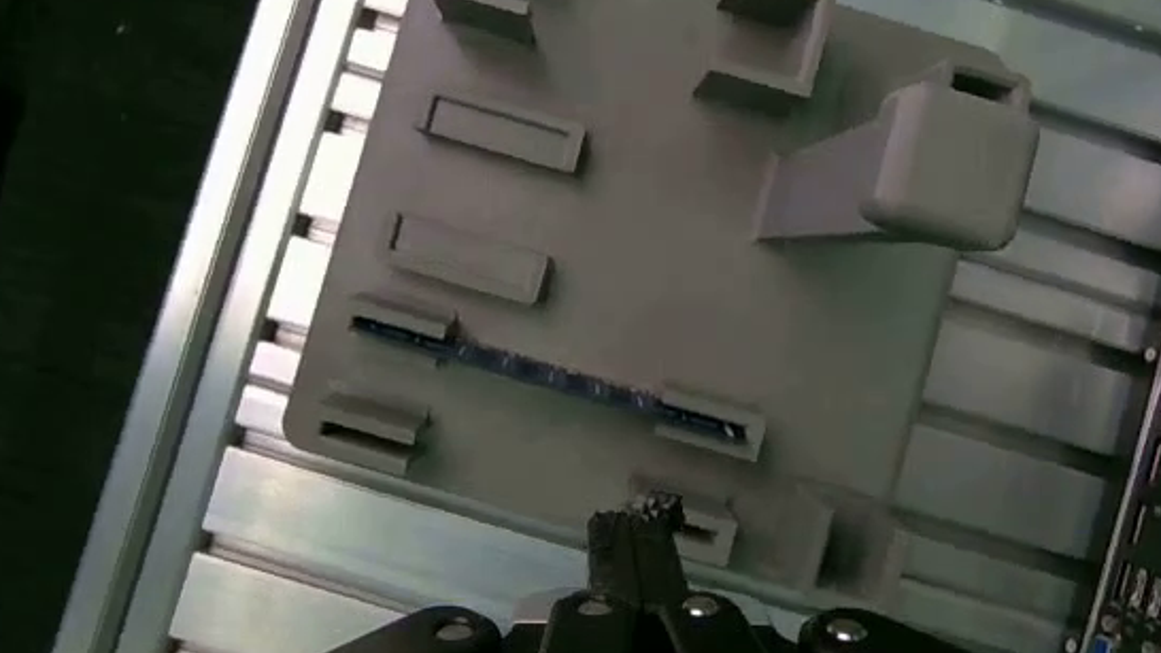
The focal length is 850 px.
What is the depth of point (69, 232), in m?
1.119
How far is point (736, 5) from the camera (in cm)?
29.5
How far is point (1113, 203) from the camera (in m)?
0.313
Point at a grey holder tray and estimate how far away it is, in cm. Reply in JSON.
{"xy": [668, 201], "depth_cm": 30.2}
